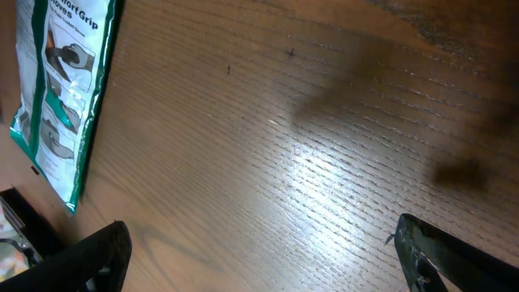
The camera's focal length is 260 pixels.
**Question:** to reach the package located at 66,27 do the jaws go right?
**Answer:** No.

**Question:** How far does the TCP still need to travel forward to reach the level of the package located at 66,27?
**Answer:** 13.9 centimetres.

